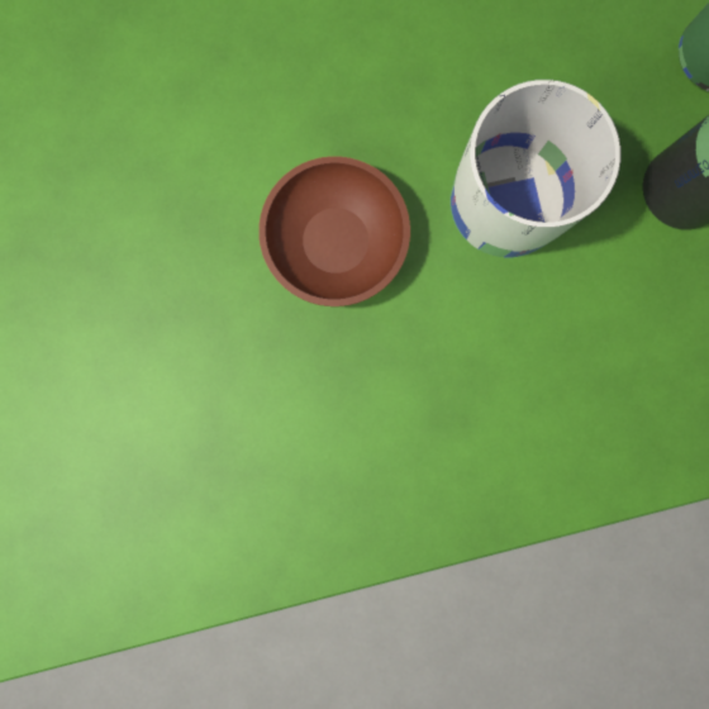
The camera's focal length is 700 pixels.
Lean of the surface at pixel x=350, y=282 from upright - 54 degrees
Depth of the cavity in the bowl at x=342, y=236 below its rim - 26 mm
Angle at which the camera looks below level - 87 degrees
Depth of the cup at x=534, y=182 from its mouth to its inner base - 85 mm
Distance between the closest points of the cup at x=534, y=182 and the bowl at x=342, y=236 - 30 mm
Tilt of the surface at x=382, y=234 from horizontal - 36 degrees
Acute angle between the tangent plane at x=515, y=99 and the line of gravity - 0 degrees
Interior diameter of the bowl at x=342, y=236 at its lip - 81 mm
